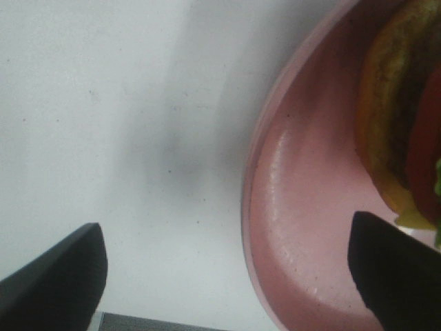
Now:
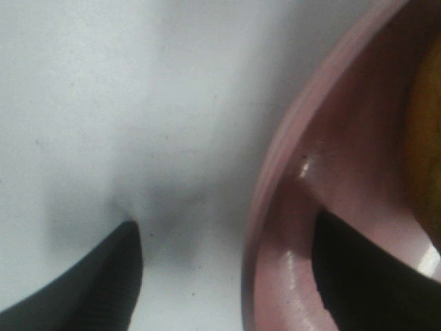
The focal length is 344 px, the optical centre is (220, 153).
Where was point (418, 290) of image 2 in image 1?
on the gripper
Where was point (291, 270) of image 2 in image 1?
[274, 203]
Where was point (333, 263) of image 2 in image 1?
on the gripper
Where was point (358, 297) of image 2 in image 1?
on the gripper
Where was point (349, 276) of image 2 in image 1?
on the gripper
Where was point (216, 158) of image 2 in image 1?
[222, 113]
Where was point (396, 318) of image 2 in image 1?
on the gripper
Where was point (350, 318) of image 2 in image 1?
on the gripper
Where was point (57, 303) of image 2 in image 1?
on the gripper
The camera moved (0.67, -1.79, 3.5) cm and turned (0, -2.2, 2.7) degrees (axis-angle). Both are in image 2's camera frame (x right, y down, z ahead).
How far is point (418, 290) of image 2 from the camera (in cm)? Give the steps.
Match in image 1: it moves with the camera, so can't triangulate
Depth: about 7.9 cm
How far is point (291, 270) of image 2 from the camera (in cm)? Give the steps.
Match in image 1: (274, 203)
Lens distortion: small
With the camera's turn undone = (274, 203) rotated by (0, 2.2, -2.7) degrees = (290, 200)
Parallax in y = 200 - 270 = -70 px
Pixels from centre = 200 - 153 = 47 px
Depth = (focal length * move down - pixels from centre * move ahead) / parallax = (344 * (-1.79) - 47 * 3.5) / (-70) = (-615.76 - 164.5) / (-70) = -780.26 / (-70) = 11.1 cm
